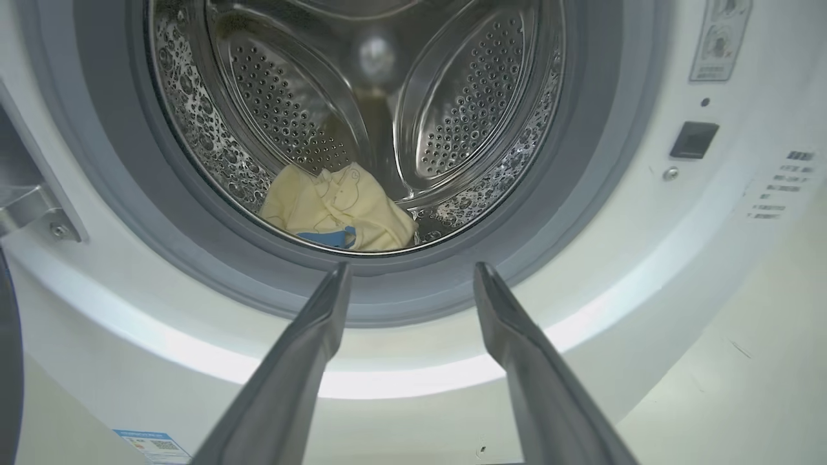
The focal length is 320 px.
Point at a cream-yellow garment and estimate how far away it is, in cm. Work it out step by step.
Position in the image: (320, 204)
Edge pixels: (272, 184), (416, 222)
Apparent size = √((416 − 272)² + (222 − 184)²) = 149 px
Physical size ≈ 20.9 cm
Depth = focal length × physical size ÷ apparent size = 320 × 20.9 ÷ 149 = 44.9 cm
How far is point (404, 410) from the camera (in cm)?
30.6
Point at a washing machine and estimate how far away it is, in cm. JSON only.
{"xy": [586, 139], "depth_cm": 18.8}
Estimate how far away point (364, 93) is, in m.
0.49
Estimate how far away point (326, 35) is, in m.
0.44
